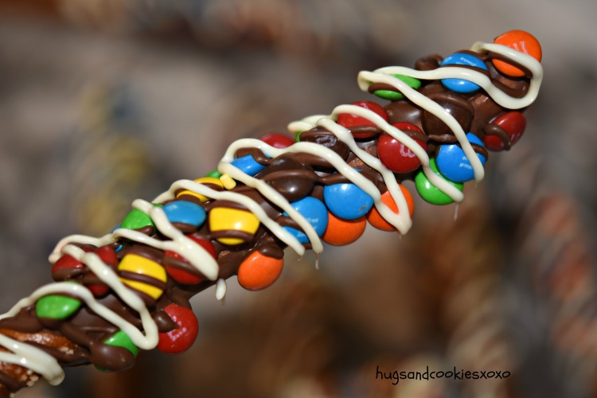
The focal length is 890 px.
The orange candy at 519,45 is how far from the camera (centimetres)?

18.3 centimeters

What depth would a depth sensor at the camera report for the yellow candy at 232,223 (centimetres)?

17.7 centimeters

Estimate the blue candy at 457,161's real width, not how big it looks in the image. Give it in centimetres.

1.1 centimeters

